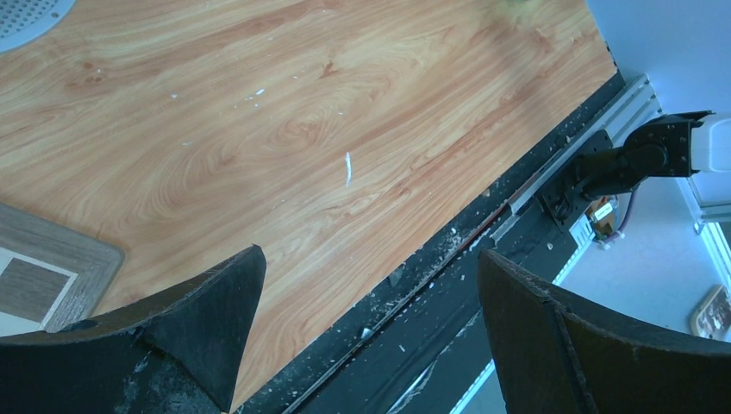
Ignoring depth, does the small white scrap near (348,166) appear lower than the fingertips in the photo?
no
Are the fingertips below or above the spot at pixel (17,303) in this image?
above
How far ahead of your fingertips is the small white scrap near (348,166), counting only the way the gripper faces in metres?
0.184
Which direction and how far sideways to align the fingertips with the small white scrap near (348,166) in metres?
left 0.022
